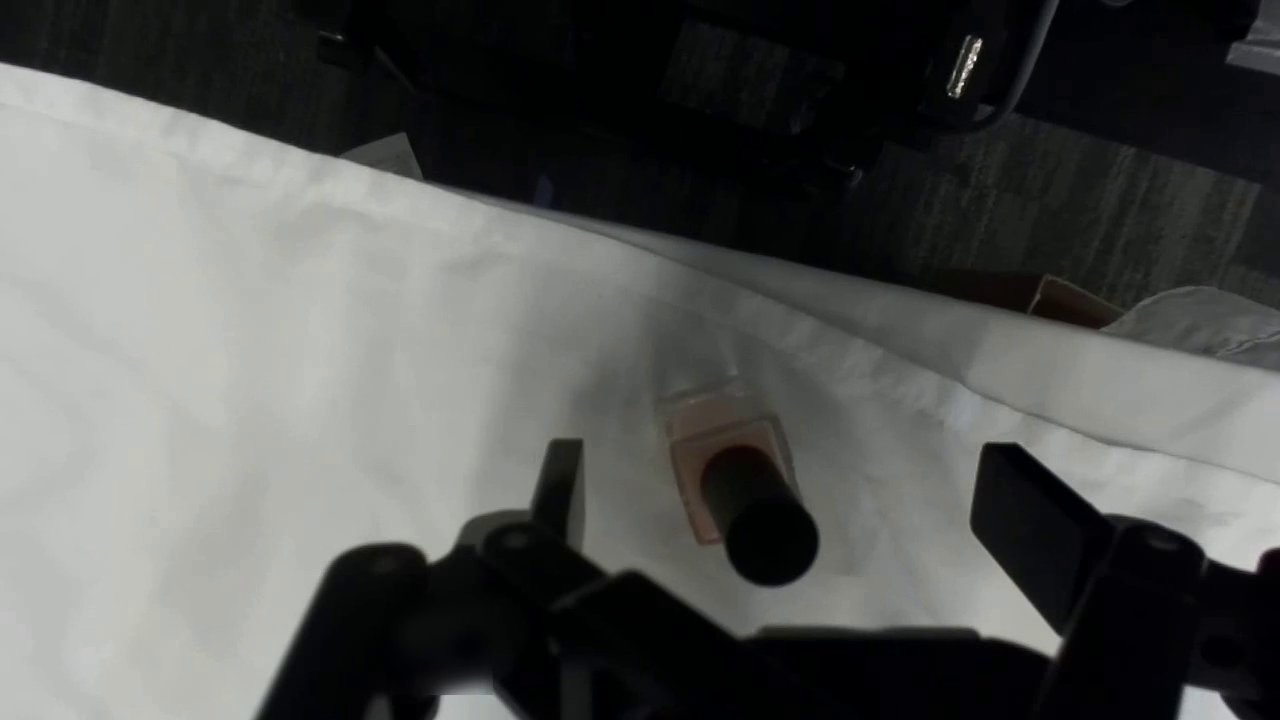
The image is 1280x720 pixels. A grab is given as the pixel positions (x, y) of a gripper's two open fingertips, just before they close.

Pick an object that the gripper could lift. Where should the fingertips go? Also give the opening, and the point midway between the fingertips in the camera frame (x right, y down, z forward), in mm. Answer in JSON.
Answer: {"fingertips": [[664, 535], [820, 443]], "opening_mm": 40, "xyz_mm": [22, 28, 162]}

